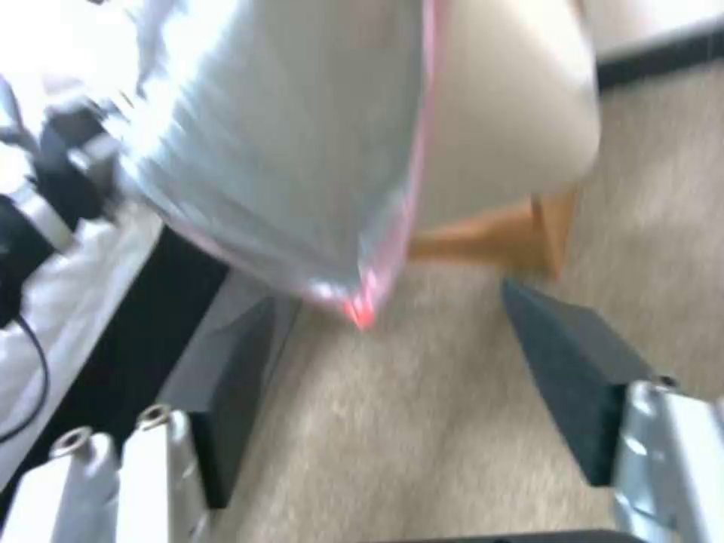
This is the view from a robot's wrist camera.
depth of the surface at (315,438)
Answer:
25 inches
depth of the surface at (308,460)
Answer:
25 inches
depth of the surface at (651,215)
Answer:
20 inches
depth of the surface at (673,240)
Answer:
19 inches
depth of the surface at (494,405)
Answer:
20 inches
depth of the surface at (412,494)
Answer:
20 inches
